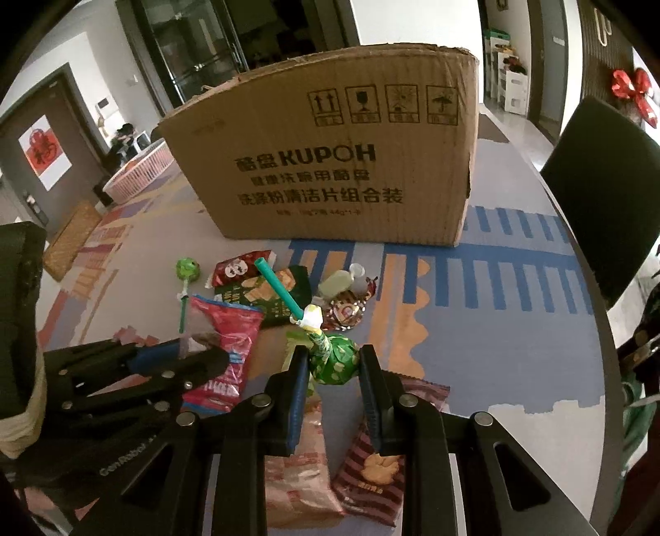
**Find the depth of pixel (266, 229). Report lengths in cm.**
22.7 centimeters

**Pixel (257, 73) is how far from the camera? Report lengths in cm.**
20.6 centimeters

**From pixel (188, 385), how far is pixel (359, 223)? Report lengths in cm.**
16.2 centimeters

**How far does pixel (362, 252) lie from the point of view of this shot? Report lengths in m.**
0.211 meters

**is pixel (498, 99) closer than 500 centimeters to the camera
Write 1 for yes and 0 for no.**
1

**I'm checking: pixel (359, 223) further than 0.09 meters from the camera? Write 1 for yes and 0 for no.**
1

